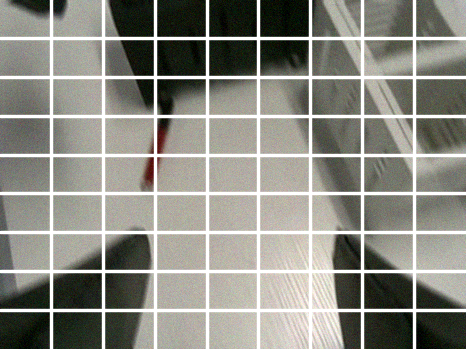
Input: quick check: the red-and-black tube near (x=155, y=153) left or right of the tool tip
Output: Left, I think.
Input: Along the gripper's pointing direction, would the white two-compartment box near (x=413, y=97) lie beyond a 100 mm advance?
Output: yep
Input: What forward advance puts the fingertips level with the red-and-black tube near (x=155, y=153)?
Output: Around 249 mm to go.
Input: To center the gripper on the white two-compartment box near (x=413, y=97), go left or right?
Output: Going by the photo, right.
